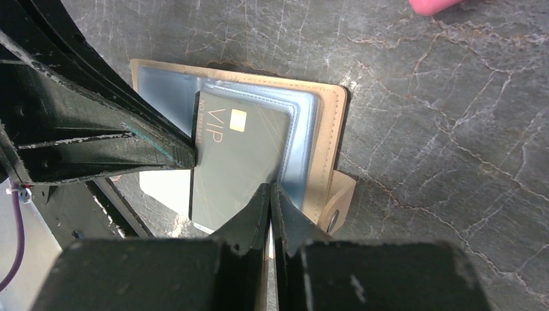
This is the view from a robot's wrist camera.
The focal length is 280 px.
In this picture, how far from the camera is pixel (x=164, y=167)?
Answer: About 0.158m from the camera.
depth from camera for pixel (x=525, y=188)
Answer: It's roughly 0.103m from the lens.
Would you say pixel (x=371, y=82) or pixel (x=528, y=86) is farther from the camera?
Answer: The farther one is pixel (x=371, y=82).
